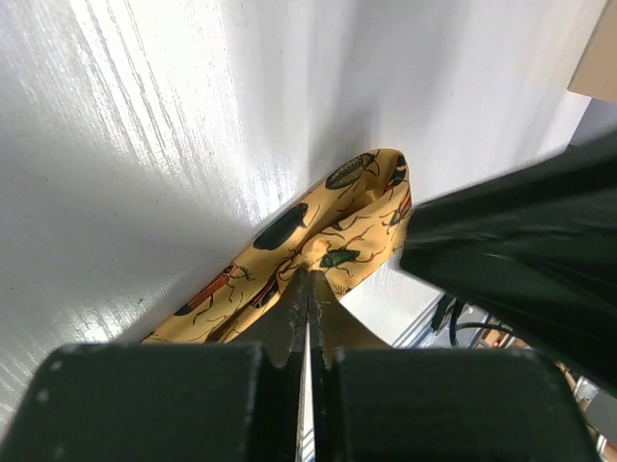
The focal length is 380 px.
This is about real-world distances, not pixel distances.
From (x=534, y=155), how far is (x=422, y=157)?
277 mm

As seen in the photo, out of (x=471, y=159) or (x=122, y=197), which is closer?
(x=122, y=197)

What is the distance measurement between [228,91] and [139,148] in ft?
0.086

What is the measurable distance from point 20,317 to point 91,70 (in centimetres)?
5.7

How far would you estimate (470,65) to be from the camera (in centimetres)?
18.6

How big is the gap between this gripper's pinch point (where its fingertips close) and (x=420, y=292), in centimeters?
21.3

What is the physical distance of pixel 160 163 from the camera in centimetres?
9.1

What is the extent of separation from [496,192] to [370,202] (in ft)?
0.168

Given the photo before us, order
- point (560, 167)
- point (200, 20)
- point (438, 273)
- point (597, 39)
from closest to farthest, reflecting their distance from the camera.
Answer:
1. point (200, 20)
2. point (560, 167)
3. point (438, 273)
4. point (597, 39)

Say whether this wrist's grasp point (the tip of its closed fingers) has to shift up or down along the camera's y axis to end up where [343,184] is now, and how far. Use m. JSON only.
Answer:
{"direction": "up", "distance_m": 0.034}

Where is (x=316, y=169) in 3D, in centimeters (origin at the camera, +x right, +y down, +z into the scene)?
(0.1, -2.1, 13.7)

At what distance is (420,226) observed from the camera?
0.403 ft

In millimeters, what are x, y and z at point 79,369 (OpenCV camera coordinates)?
(-20, 12, 32)

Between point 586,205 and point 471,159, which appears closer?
point 586,205

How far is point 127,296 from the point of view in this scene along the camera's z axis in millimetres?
103

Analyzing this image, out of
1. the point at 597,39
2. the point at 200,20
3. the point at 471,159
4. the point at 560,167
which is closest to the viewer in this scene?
the point at 200,20

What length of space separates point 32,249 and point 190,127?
0.144 ft

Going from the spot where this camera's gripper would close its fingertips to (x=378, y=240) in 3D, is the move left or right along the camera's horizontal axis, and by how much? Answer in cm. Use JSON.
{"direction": "right", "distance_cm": 2.7}

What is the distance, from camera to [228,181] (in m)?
0.109

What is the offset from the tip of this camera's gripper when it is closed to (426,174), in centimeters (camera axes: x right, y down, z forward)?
(6.5, -4.7, 6.3)

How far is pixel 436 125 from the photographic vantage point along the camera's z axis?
19.0 cm

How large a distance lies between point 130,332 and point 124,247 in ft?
0.101

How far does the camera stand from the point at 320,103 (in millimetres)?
121

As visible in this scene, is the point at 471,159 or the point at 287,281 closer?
the point at 287,281

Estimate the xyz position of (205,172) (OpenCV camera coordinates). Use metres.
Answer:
(-0.029, -0.015, 0.102)

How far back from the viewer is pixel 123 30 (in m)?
0.072

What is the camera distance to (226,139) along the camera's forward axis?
0.332 feet
